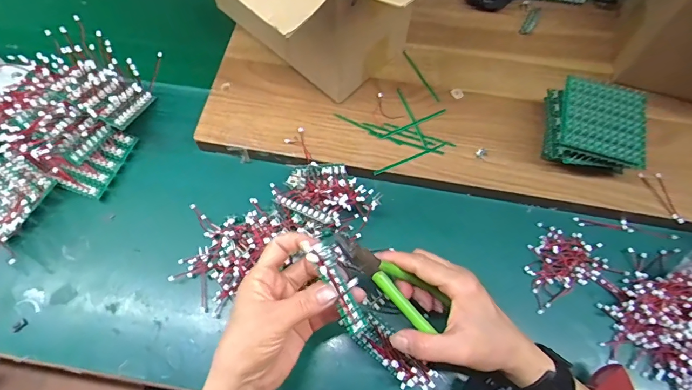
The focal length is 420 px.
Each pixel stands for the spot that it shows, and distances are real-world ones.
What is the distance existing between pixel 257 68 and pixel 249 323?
0.34 meters

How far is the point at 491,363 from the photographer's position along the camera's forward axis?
1.089 ft

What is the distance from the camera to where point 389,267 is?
0.35 meters

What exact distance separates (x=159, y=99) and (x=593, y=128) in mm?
508

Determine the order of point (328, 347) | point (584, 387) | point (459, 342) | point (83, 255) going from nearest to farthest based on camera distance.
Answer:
point (459, 342) < point (584, 387) < point (328, 347) < point (83, 255)

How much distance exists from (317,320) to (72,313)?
0.29 metres

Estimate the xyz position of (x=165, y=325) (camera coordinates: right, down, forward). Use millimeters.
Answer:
(-189, 137, 443)

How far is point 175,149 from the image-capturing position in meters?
0.52

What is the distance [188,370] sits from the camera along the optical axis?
42.6cm

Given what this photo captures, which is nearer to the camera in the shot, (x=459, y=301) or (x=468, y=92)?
(x=459, y=301)

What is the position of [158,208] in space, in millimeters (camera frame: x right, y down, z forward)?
(-217, 16, 489)

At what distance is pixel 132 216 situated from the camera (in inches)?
19.21

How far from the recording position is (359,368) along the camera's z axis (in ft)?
1.39

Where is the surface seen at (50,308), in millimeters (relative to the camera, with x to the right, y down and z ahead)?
(-315, 121, 451)

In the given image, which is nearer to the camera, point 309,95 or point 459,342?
point 459,342

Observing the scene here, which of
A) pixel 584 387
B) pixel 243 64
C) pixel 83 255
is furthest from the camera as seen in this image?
pixel 243 64

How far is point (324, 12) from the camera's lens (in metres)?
0.39

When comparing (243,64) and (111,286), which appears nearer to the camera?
(111,286)

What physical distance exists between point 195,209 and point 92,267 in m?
0.13

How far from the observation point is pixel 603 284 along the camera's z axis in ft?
1.46

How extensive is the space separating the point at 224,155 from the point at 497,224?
328 mm

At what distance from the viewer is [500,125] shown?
1.609 feet

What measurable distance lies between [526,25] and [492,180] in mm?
227
